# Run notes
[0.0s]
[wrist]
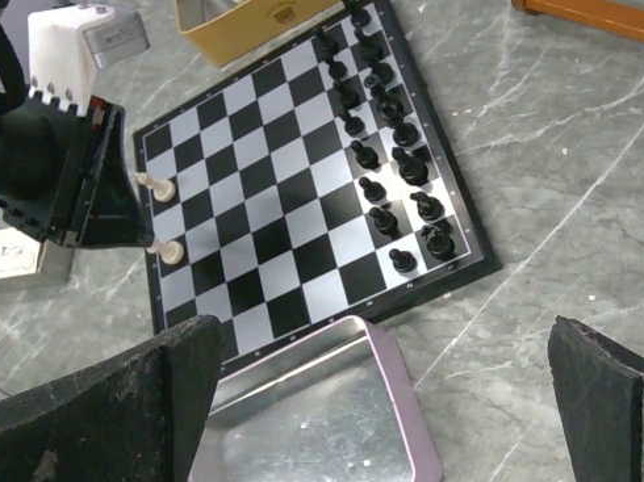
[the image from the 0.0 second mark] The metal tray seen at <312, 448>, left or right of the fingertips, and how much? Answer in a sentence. In the left-right direction, the metal tray seen at <312, 448> is displaced from the claw by 60 mm to the left.
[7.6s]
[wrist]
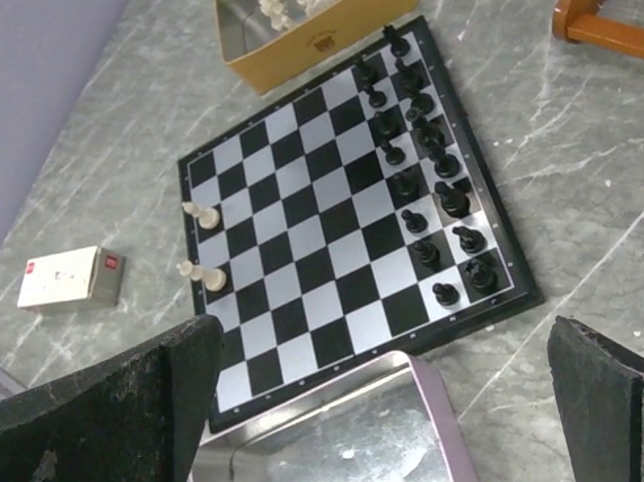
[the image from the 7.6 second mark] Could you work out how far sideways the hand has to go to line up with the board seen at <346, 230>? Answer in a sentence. The lateral move that lines the hand up with the board seen at <346, 230> is 43 mm to the left.
